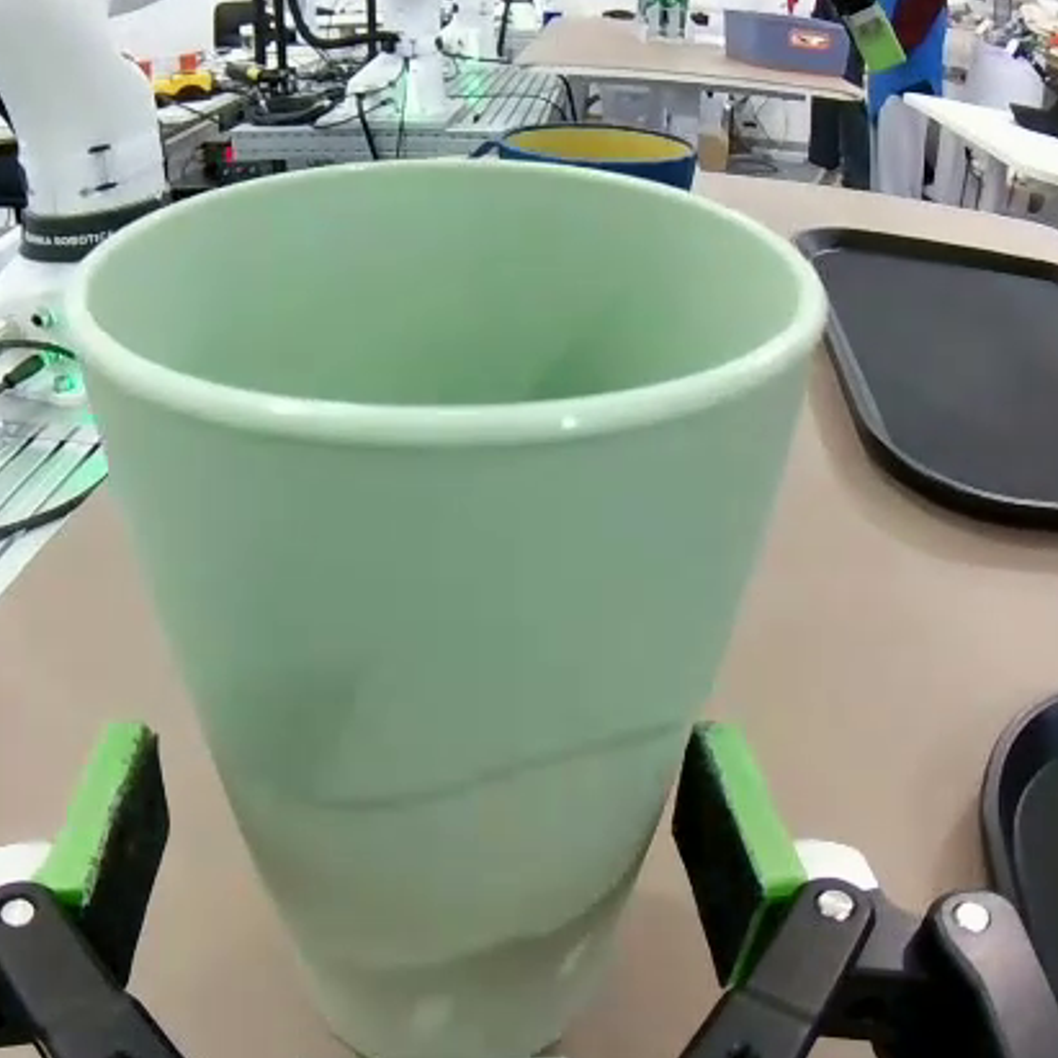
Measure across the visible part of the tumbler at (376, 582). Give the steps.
Physical size: about 7.0 cm
Opposite edges: (124, 512), (714, 677)
Apparent size = sqrt((714 - 124)^2 + (677 - 512)^2) = 613 px
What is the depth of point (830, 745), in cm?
23.8
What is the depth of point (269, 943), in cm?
19.3
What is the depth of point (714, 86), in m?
1.41
